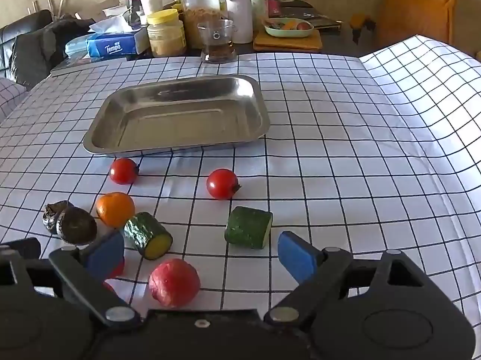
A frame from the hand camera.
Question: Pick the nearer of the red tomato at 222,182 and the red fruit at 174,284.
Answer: The red fruit is closer.

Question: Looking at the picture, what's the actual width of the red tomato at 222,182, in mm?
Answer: Around 33 mm, I'd say.

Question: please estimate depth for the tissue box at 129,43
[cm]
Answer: 63 cm from the camera.

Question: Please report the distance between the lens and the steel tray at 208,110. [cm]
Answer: It's roughly 45 cm from the lens.

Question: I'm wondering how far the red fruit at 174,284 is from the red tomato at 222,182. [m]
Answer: I'd say 0.12 m.

